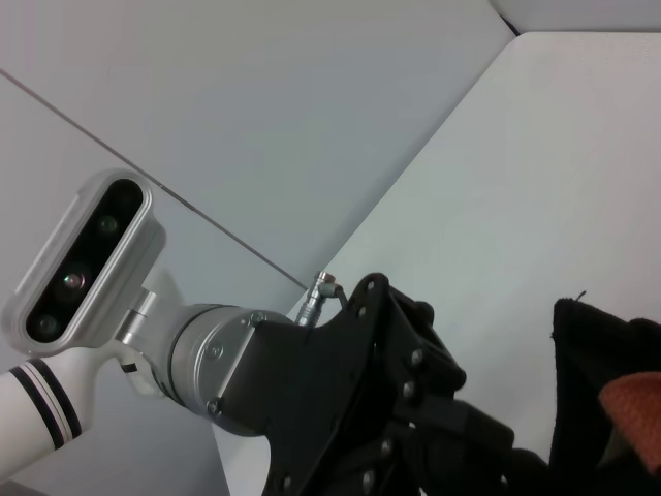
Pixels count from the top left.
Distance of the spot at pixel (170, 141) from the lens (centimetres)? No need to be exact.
That's 69 cm.

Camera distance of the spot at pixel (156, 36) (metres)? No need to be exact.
Depth: 0.65 m.

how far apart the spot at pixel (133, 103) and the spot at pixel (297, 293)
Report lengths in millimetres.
302 mm or so.

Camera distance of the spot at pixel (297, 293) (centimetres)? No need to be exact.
I'd say 80 cm.

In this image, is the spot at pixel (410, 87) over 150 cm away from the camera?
No

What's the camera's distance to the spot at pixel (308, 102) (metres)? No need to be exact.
Roughly 0.73 m from the viewpoint.

